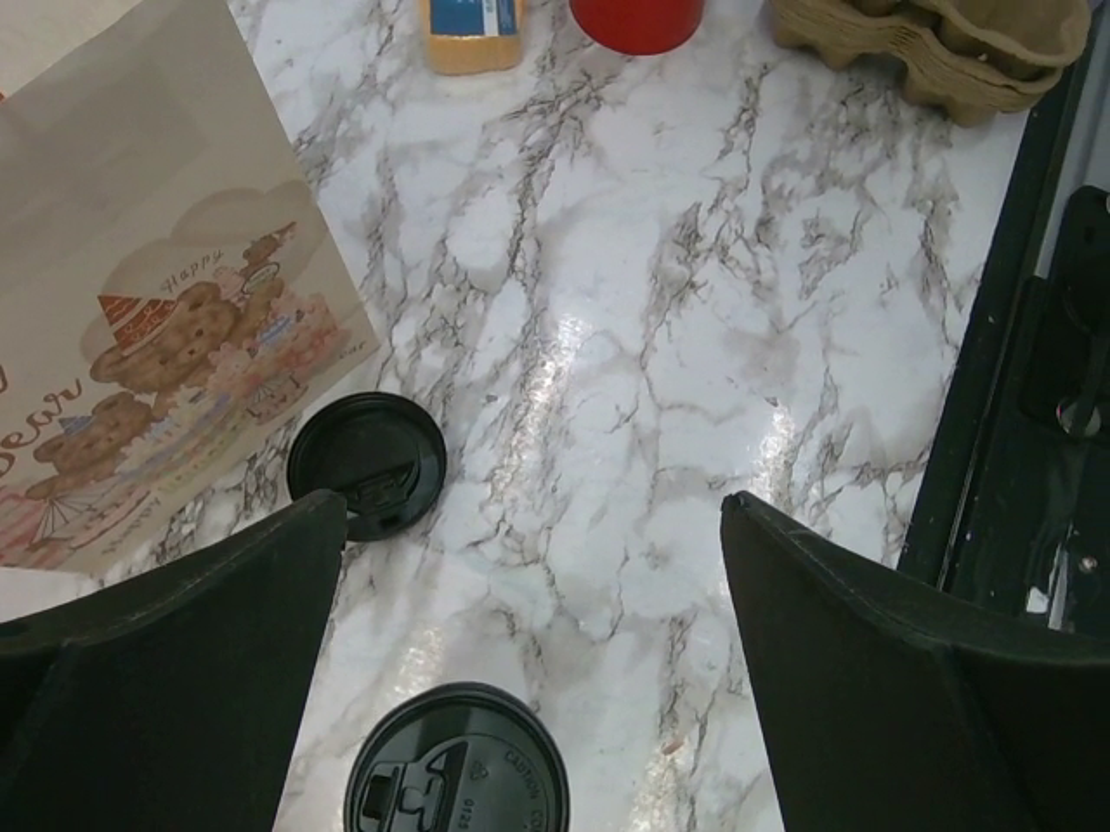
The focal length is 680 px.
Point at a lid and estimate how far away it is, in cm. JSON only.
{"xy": [460, 761], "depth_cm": 26.7}
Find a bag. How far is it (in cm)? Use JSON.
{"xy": [182, 307], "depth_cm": 26.6}
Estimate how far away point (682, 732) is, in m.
0.385
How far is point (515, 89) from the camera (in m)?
0.502
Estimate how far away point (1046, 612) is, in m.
0.418
